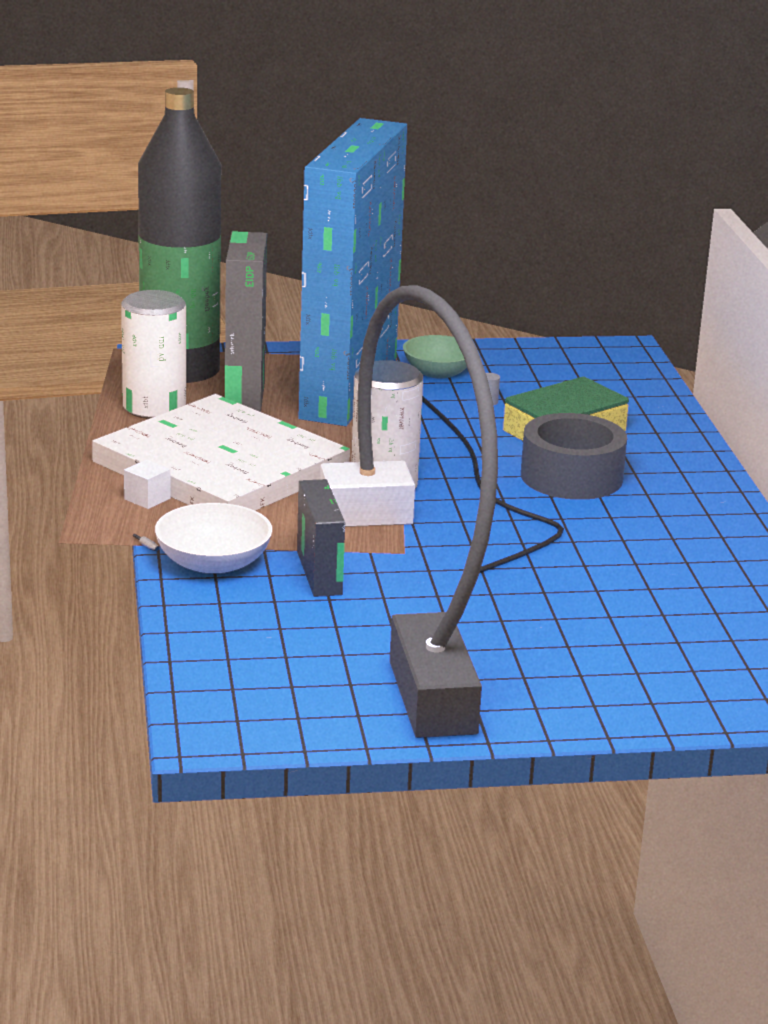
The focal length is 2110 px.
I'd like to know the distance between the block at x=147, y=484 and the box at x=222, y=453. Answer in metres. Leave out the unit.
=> 0.10
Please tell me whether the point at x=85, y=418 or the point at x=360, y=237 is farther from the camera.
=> point at x=85, y=418
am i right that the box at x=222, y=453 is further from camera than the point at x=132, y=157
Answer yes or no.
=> No
